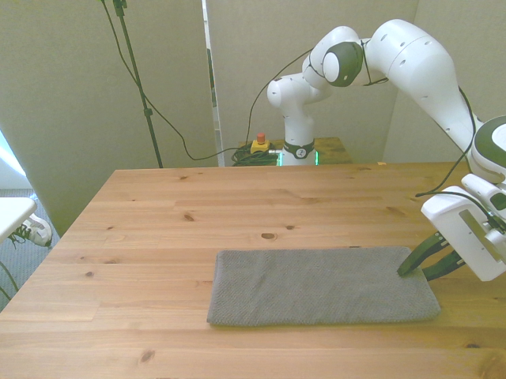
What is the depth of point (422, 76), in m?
0.612
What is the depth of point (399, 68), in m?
0.639
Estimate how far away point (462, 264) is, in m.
0.540
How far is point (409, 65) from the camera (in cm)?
62.0
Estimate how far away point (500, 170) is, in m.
0.507
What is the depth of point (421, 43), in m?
0.612
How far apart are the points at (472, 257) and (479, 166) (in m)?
0.162
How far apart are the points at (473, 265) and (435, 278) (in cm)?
6.5
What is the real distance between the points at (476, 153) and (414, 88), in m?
0.187
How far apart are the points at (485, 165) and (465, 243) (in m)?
0.139
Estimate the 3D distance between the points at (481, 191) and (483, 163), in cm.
8.6
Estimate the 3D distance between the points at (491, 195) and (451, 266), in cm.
15.0
